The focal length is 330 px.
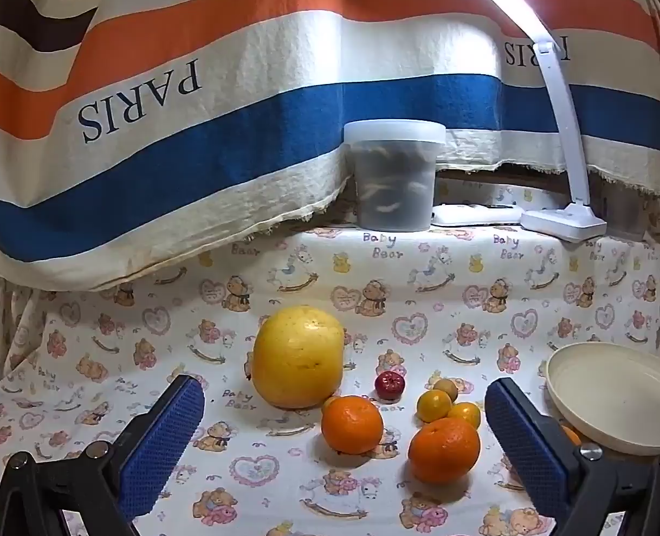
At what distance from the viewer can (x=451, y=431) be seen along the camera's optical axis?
185 mm

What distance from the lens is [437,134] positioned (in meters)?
0.288

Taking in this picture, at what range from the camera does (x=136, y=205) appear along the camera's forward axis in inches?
9.92

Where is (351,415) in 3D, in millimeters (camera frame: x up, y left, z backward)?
(-103, -15, -215)

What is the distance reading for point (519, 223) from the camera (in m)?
0.350

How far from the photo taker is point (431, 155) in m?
0.297

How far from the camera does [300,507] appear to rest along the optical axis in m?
0.170

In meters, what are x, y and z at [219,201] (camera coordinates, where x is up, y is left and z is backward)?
(0.055, 0.092, -0.261)

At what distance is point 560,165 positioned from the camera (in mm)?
337

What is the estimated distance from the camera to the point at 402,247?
0.990 feet

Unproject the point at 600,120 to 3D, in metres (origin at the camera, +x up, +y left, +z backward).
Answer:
(0.179, -0.313, -0.263)

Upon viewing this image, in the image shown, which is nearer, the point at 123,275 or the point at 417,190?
the point at 123,275

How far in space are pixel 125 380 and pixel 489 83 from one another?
1.685 ft

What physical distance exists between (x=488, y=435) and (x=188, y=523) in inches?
9.16

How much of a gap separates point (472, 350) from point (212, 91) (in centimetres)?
35.4

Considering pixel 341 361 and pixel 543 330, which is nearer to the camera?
pixel 341 361

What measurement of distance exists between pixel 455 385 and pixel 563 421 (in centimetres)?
11.7

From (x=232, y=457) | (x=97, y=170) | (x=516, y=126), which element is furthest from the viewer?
(x=516, y=126)

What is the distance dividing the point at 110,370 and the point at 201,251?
0.648 ft

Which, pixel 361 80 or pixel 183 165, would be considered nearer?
pixel 183 165

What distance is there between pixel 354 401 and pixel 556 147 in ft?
1.262

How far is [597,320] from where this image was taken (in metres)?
0.310

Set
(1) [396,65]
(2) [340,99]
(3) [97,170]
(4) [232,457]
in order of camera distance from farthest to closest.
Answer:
(1) [396,65]
(2) [340,99]
(3) [97,170]
(4) [232,457]
